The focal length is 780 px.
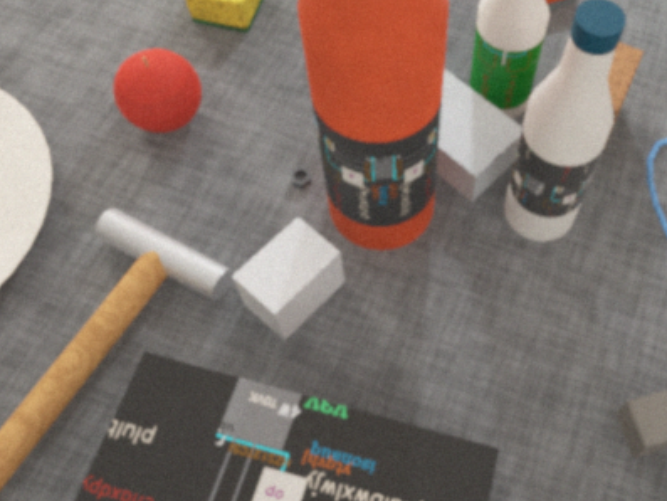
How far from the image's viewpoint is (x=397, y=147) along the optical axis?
0.508 meters

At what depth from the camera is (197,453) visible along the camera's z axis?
1.708 ft

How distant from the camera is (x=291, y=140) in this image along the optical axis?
0.694m

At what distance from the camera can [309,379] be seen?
59.6cm

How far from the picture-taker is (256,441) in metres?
0.520

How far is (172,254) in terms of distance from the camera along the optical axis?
622mm

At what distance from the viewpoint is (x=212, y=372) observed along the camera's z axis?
0.544 metres

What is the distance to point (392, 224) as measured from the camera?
601 mm

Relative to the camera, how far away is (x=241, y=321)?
621 millimetres
